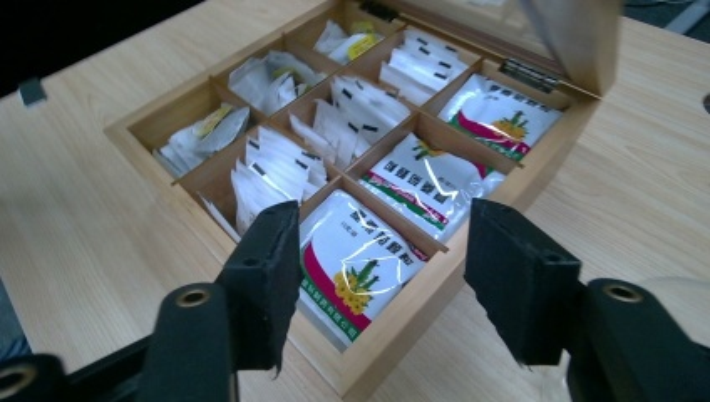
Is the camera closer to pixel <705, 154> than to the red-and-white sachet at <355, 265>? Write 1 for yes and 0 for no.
0

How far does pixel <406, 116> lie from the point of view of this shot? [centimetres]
From the viewpoint of this photo, pixel <406, 116> is 22.8 cm away.

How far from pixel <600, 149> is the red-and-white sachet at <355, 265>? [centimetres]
The estimated distance from pixel <600, 149> to the red-and-white sachet at <355, 265> is 24.4 cm.

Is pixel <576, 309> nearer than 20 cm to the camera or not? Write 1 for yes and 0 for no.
1

